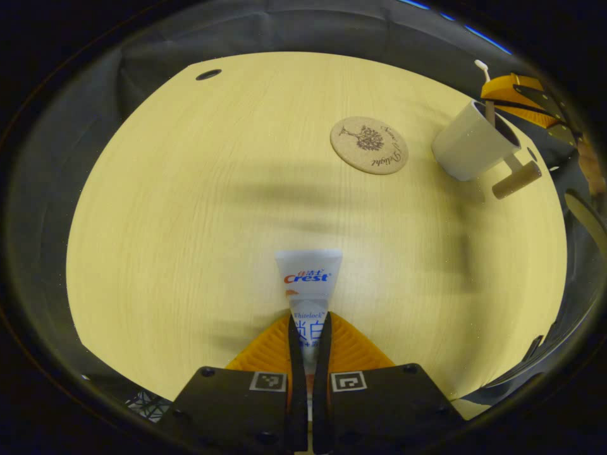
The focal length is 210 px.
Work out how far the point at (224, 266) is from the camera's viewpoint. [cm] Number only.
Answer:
15.6
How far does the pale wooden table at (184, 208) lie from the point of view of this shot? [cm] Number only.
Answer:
16.6
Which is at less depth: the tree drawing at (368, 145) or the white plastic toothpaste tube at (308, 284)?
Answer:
white plastic toothpaste tube
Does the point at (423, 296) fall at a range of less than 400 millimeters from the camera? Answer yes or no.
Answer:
Yes
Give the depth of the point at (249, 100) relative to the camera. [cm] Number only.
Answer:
20.7
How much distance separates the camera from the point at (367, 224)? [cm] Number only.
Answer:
17.1
